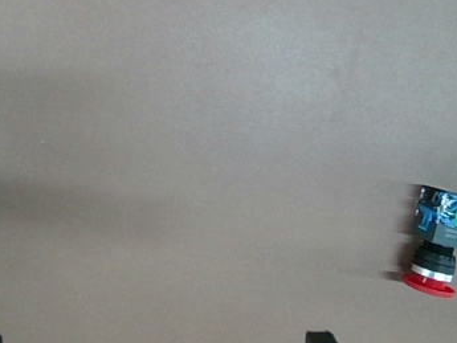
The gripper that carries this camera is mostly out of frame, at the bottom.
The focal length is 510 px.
### Moving forward 100 millimetres along where it's aimed, does the hand stay short of the button at pixel 444,239? Return JSON.
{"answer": true}

### How far to the side of the end effector does the button at pixel 444,239 lie (mm)? Return JSON. Count right as positive.
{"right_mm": 198}

